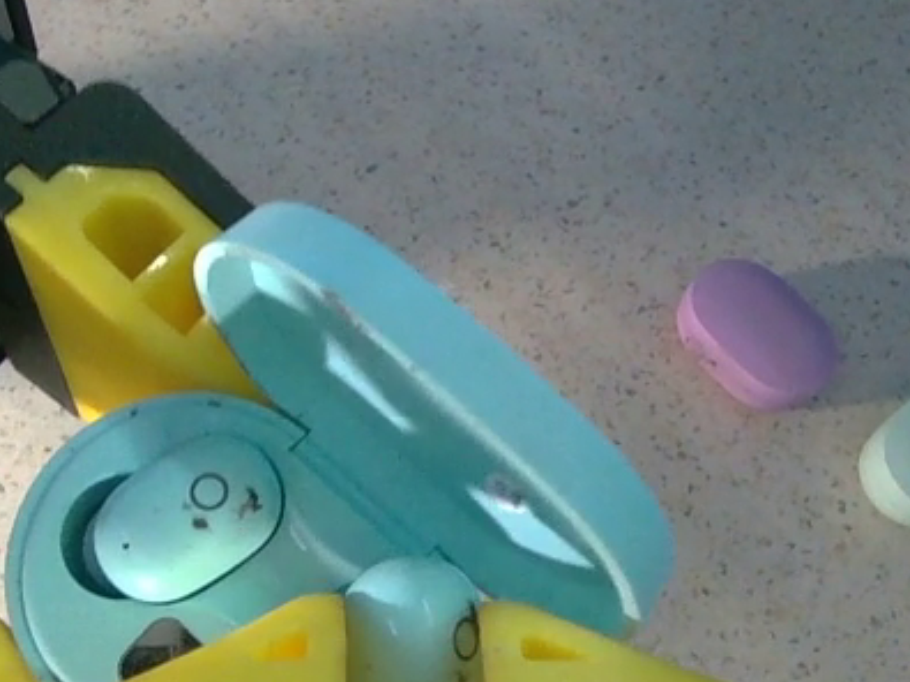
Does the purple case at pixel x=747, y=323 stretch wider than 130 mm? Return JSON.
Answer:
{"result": false}
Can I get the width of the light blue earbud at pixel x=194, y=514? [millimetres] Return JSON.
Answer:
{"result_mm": 15}
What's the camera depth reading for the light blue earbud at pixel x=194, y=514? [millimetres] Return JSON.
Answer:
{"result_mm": 98}
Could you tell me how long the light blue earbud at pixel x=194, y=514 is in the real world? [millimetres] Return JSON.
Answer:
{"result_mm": 22}
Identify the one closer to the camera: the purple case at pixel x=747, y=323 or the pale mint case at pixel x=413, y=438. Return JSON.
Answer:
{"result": "pale mint case"}
